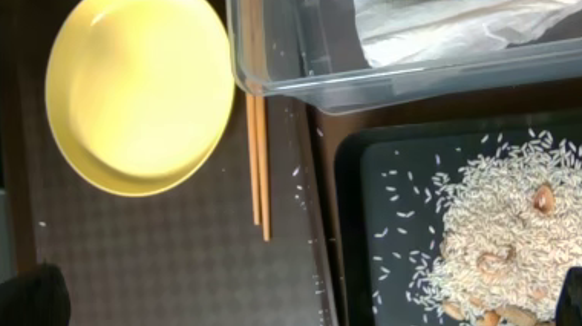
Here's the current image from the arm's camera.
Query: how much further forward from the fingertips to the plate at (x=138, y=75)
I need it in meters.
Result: 0.338m in the pointing direction.
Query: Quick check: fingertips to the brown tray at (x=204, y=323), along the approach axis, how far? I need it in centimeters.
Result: 22.9cm in the pointing direction.
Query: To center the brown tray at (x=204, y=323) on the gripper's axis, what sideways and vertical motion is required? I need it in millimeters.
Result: In the gripper frame, pointing the fingers straight at the brown tray at (x=204, y=323) calls for a shift of 85mm left and 242mm down.
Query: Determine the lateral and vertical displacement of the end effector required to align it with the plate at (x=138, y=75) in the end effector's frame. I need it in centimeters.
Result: To line the gripper up with the plate at (x=138, y=75) in its own frame, it should move 14.8cm left and 6.6cm down.
